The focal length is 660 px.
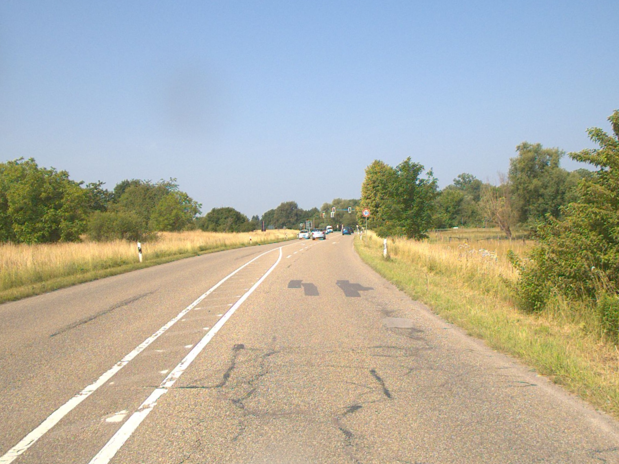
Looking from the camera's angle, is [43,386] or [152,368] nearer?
[43,386]

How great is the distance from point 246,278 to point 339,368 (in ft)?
44.4

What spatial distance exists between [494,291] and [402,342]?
7.55 meters

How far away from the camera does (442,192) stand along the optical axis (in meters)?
50.3

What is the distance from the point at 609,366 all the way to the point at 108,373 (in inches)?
219

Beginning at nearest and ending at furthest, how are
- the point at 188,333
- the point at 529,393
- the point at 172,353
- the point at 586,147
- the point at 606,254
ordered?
the point at 529,393 < the point at 172,353 < the point at 188,333 < the point at 606,254 < the point at 586,147

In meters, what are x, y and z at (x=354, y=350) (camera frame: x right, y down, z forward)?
(0.58, 1.44, 8.44)

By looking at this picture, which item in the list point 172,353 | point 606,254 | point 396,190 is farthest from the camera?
point 396,190

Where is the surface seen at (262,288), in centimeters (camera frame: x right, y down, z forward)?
(-122, 139, 1686)

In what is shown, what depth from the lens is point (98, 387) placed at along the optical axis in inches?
249

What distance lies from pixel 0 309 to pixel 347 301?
22.8 ft

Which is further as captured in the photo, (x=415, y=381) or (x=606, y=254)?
(x=606, y=254)

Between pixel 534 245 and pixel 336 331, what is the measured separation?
20.5 feet

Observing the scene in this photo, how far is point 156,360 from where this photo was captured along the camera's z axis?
7693 millimetres

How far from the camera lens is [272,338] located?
9.34 m

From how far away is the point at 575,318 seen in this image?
11222 millimetres

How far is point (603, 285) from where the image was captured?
33.5 feet

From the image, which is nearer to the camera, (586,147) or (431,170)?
(586,147)

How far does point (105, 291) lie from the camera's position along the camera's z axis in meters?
16.5

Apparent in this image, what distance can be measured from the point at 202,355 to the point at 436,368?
2.80 m

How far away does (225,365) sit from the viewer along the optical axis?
7.43m

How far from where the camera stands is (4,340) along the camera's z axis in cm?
900

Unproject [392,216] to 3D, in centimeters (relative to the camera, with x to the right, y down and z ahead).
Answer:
(615, -109, 4888)
